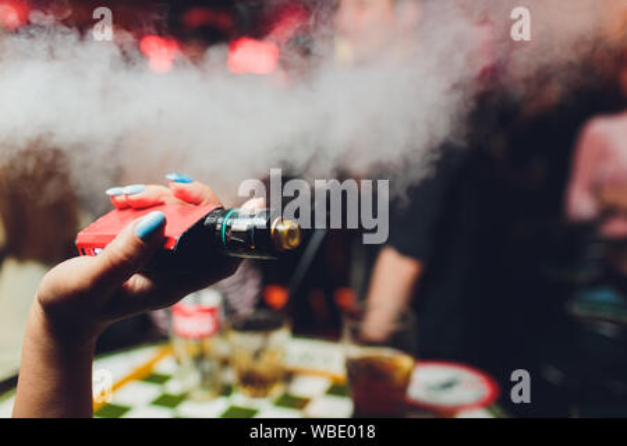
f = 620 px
<question>I need the width of the glass with drink at pixel (379, 364).
(a) 288 millimetres
(b) 75 millimetres
(c) 118 millimetres
(d) 184 millimetres</question>
<answer>(b) 75 millimetres</answer>
<question>length the glass with drink at pixel (379, 364) please
(a) 69 millimetres
(b) 120 millimetres
(c) 209 millimetres
(d) 39 millimetres</question>
<answer>(b) 120 millimetres</answer>
<question>Camera distance of the glass with drink at pixel (379, 364)?
(a) 1276 millimetres
(b) 681 millimetres</question>
<answer>(b) 681 millimetres</answer>
